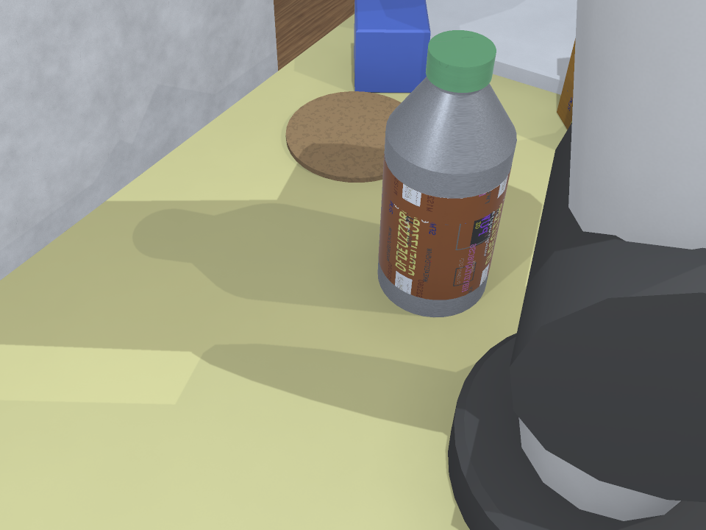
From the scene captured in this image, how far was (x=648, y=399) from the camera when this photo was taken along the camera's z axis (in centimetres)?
22.9

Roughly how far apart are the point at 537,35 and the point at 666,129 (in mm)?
469

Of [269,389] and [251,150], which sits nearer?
[269,389]

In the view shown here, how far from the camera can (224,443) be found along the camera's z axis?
0.38 meters

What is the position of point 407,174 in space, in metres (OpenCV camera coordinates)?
(0.025, -0.042, 0.365)

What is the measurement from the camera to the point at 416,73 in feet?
1.83

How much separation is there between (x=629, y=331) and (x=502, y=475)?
136 millimetres

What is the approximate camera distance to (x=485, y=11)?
2.128ft

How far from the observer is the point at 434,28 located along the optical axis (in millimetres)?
629

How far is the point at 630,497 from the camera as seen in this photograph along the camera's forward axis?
0.986 feet

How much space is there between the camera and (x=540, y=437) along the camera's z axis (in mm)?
260

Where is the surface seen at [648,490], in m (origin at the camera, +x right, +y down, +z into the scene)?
(0.100, 0.077, 0.263)

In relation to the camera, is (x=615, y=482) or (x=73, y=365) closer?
(x=615, y=482)

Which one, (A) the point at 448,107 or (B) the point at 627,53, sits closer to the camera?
(B) the point at 627,53

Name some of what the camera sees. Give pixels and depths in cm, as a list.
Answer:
- bottle (445, 180): 35.6 cm

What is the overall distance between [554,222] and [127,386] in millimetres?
241

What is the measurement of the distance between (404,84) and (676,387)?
38.6 cm

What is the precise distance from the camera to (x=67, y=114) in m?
0.84
